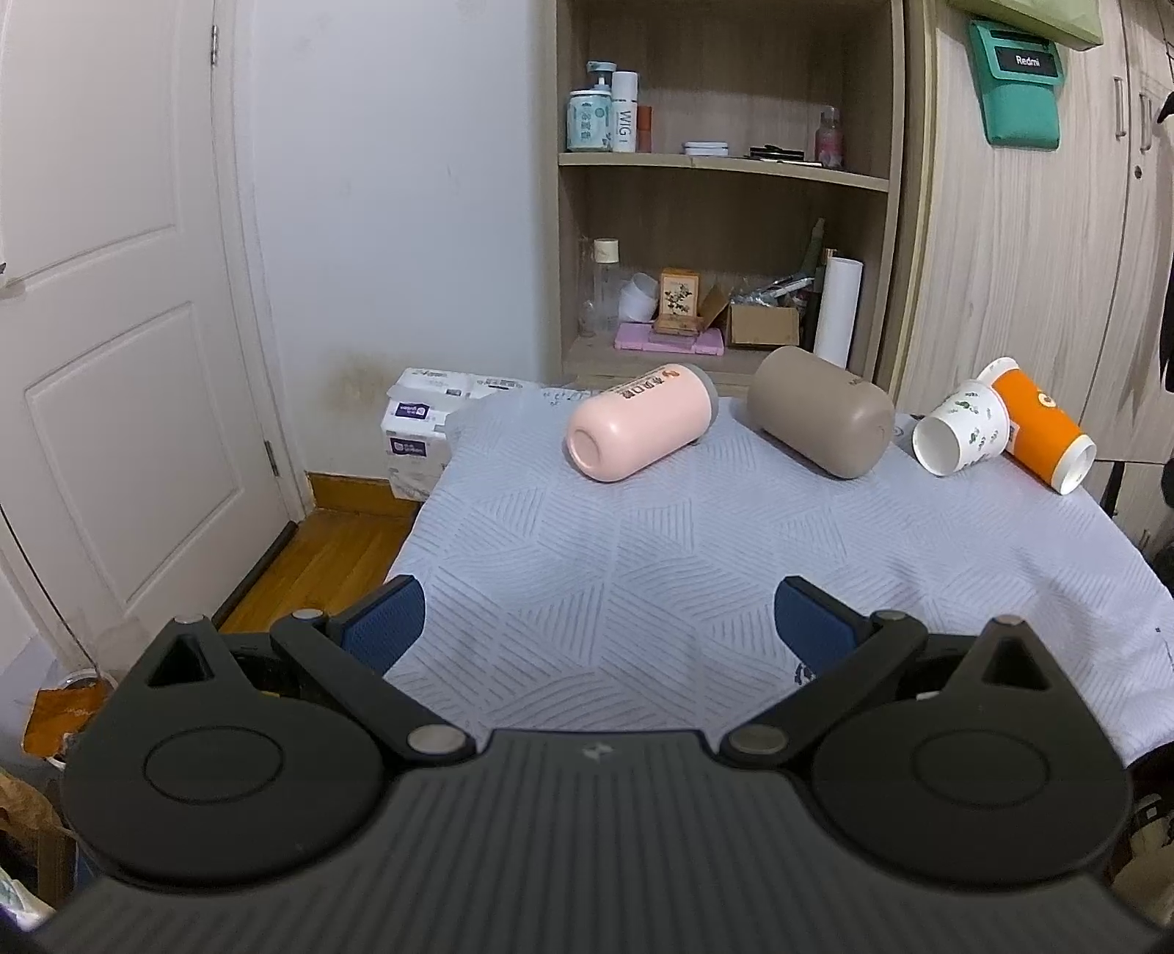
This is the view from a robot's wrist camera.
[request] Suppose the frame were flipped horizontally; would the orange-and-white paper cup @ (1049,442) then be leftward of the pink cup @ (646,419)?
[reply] Yes.
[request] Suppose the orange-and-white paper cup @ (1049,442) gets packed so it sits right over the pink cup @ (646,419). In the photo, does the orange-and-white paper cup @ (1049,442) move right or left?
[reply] Left.
